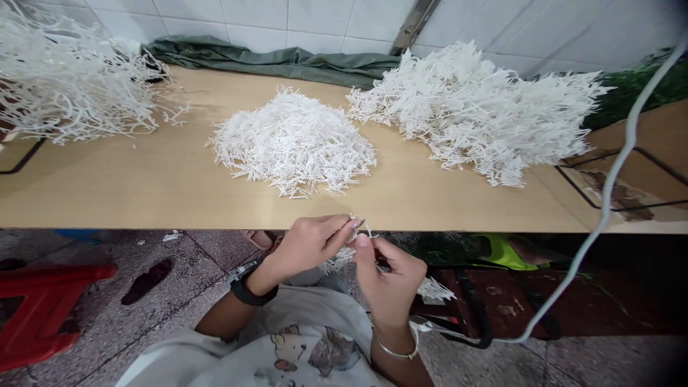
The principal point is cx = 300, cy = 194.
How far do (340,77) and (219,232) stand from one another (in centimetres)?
107.7

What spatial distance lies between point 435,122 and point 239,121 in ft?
1.405

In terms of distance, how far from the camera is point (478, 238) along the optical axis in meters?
1.205

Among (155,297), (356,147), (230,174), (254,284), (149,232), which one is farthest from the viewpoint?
(149,232)

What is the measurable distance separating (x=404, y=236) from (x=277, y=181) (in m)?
1.138

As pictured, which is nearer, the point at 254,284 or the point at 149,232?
the point at 254,284

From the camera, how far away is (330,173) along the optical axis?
0.946 feet

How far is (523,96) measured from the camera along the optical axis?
1.072ft

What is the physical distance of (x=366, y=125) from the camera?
0.415m

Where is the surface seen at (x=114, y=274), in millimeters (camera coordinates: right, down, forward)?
(-928, 530, 840)

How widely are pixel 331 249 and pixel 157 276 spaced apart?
3.435 ft

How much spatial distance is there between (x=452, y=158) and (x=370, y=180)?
0.212 m

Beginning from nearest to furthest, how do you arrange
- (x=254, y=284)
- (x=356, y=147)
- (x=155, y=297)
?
1. (x=254, y=284)
2. (x=356, y=147)
3. (x=155, y=297)

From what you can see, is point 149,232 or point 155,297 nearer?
point 155,297

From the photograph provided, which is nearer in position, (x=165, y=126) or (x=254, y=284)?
(x=254, y=284)

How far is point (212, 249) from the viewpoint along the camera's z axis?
3.052ft

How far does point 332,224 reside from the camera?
6.96 inches

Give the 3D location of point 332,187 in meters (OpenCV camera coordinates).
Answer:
(0.054, -0.014, 0.291)

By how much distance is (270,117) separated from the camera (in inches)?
10.58

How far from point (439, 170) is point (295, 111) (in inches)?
13.15

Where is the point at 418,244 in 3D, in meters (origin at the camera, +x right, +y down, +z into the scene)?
(0.739, 0.420, 1.059)

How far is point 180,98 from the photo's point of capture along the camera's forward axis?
386 millimetres

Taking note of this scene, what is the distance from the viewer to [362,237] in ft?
0.567
